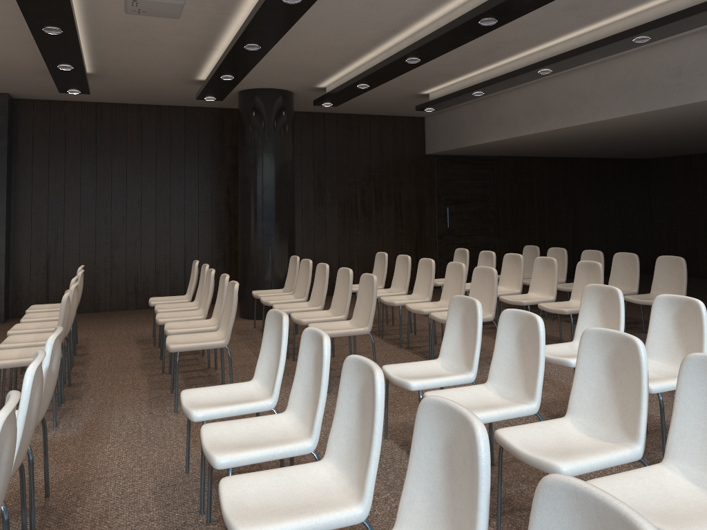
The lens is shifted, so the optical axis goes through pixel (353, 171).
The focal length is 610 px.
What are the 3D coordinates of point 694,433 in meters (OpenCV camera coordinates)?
(1.28, 0.98, 2.27)

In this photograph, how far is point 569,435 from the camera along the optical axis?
8.72 ft

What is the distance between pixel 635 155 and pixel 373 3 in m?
9.17

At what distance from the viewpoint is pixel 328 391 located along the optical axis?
4.83m

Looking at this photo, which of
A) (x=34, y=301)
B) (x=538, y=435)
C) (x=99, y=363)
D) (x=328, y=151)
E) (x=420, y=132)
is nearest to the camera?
(x=538, y=435)

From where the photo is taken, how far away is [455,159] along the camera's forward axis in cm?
1138

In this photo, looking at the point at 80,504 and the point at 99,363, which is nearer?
the point at 80,504

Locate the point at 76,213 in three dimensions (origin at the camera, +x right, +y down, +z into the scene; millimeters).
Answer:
(-4105, 622, 8960)

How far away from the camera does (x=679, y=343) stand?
3.70m

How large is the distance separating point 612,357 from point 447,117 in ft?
26.0

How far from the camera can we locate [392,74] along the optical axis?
21.5 feet

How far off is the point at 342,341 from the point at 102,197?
4611mm

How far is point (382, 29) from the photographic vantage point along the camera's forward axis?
570 centimetres

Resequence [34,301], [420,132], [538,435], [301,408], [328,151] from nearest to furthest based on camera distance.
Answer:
[538,435]
[301,408]
[34,301]
[328,151]
[420,132]

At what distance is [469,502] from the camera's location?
5.24 feet

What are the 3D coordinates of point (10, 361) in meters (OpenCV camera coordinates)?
(-2.33, 1.29, 4.11)

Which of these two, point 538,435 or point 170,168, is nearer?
point 538,435

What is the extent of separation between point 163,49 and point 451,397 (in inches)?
183

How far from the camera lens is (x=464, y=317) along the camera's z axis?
12.7 ft

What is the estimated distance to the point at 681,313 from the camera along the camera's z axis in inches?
146

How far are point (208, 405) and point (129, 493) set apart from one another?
63 centimetres

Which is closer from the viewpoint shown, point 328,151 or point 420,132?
point 328,151

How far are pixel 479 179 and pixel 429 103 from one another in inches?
135
